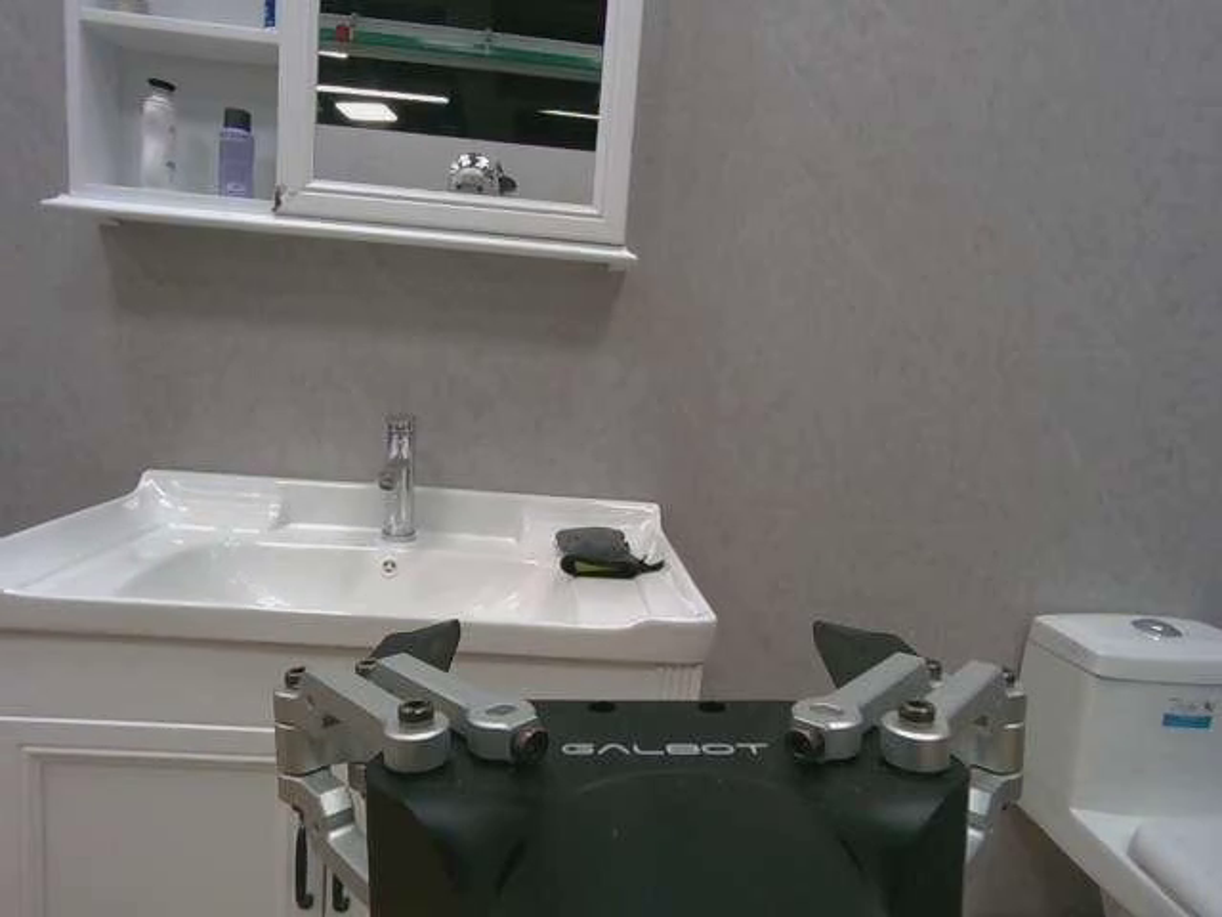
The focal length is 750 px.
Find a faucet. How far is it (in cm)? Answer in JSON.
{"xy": [396, 478], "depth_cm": 109.5}
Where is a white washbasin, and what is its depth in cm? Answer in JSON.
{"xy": [197, 554], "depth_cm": 102.0}
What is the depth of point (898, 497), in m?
1.239
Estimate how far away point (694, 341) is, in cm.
118.0
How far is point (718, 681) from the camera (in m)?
1.274
